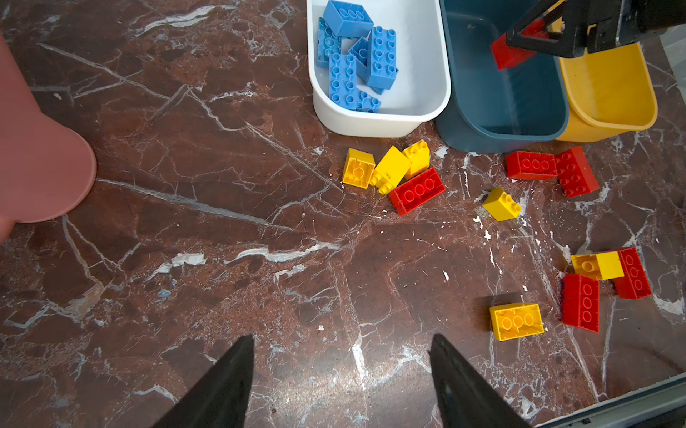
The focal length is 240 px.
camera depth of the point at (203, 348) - 238 mm
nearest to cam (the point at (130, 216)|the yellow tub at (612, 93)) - the point at (130, 216)
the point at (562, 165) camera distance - 359 mm
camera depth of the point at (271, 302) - 257 mm
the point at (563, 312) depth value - 322 mm
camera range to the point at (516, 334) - 286 mm
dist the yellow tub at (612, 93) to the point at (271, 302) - 596 mm
